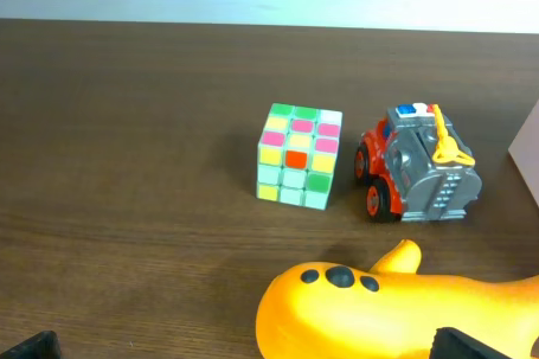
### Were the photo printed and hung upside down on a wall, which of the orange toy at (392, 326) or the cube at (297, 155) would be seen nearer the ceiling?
the orange toy

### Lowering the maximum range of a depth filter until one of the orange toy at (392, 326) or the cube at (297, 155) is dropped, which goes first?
the cube

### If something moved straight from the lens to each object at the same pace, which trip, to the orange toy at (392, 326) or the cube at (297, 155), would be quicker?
the orange toy

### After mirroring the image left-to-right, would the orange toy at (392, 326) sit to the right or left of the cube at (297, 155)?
left

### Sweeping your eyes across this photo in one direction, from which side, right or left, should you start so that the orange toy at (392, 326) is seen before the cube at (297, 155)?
right

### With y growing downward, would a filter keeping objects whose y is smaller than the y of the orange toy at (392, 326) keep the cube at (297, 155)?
yes

